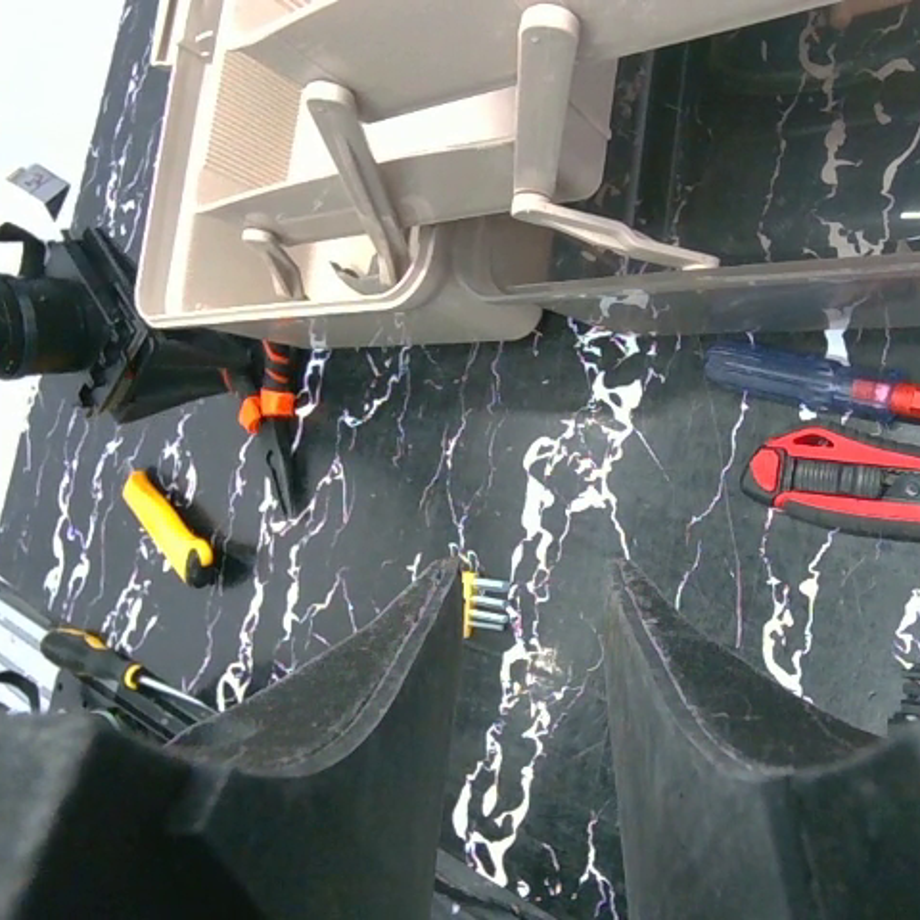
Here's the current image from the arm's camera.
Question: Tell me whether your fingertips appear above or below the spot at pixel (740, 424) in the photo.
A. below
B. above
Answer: A.

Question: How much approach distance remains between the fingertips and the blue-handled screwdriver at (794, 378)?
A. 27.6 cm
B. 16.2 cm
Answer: B.

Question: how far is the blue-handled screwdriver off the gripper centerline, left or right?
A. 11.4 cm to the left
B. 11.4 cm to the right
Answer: B.

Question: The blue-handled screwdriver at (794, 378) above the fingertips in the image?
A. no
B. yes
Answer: B.

